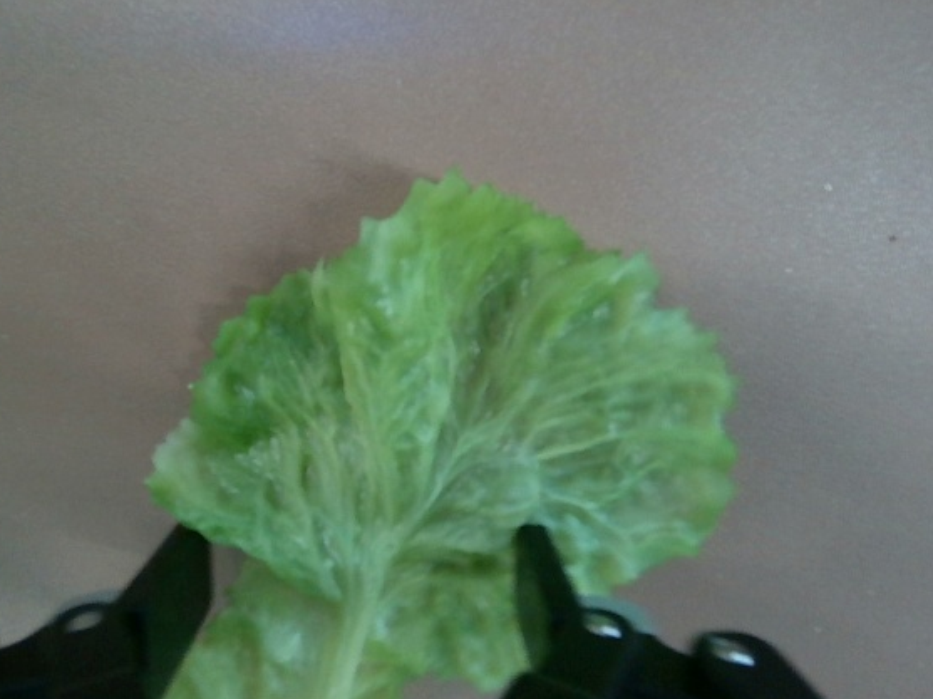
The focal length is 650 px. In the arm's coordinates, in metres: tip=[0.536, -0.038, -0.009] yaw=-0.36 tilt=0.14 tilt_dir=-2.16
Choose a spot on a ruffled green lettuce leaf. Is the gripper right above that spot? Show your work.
Ruffled green lettuce leaf: pixel (454, 446)
Spot straight below the gripper: (365, 550)
Offset right in the image ≈ 0.022 m
Offset up in the image ≈ 0.038 m
Image right, in the arm's axes = (cos(yaw), sin(yaw)) = (cos(-0.36), sin(-0.36)) = (0.936, -0.352)
Image up, in the arm's axes = (-sin(yaw), cos(yaw)) = (0.352, 0.936)
Move = offset right * image right + offset up * image up = 0.022 * (0.936, -0.352) + 0.038 * (0.352, 0.936) = (0.034, 0.028) m
Target = tip + move = (0.536, -0.038) + (0.034, 0.028) = (0.570, -0.010) m
Distance to move = sqrt(0.034^2 + 0.028^2) = 0.044 m
Lined up (within 0.02 m)? 0.044 >= 0.02, so no
